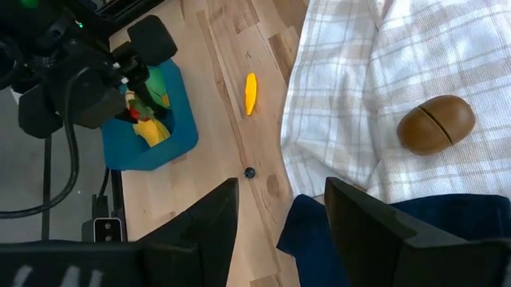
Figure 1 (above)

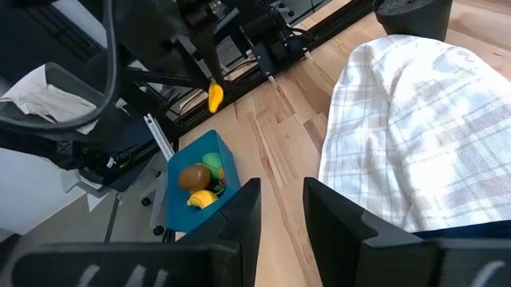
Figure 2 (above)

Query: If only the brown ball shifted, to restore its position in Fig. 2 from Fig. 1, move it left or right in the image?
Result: left
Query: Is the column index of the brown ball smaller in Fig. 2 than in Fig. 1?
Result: yes
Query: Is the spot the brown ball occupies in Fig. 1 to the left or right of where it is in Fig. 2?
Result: right
